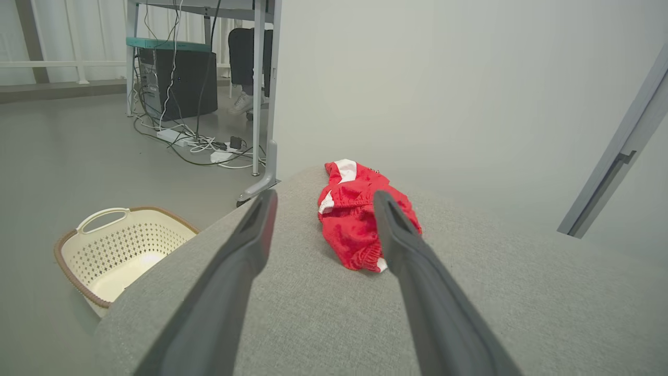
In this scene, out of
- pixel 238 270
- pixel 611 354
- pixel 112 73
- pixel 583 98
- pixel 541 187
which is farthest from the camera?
pixel 112 73

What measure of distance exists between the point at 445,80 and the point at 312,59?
1.387 ft

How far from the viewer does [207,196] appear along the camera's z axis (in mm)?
1253

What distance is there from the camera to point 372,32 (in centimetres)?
73.6

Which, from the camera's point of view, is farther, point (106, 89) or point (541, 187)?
point (106, 89)

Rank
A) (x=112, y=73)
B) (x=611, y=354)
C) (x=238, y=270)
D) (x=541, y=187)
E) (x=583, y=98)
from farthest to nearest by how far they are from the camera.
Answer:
(x=112, y=73) > (x=541, y=187) > (x=583, y=98) > (x=611, y=354) > (x=238, y=270)

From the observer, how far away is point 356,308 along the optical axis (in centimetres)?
25.6

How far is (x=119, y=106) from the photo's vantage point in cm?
219.6

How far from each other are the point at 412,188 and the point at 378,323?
317 mm

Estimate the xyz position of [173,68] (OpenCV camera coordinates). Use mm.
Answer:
(-982, -696, 1544)

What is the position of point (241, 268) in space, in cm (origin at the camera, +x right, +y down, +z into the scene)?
(-2.6, 2.5, 7.2)

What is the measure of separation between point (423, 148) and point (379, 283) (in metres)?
0.590

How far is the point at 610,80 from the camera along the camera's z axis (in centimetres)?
54.3

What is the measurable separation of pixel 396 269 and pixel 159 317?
23.9 cm

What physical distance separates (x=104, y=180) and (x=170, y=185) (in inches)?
13.42

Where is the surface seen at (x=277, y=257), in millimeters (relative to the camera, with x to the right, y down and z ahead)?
(-66, 91, 306)

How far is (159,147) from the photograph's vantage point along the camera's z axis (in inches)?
65.28

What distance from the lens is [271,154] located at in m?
1.064

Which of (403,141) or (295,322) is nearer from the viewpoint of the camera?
(295,322)

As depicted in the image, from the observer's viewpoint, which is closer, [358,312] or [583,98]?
[358,312]

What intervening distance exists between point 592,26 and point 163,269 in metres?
0.916

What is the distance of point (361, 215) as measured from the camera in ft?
1.013

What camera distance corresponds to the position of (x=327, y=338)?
0.755 feet
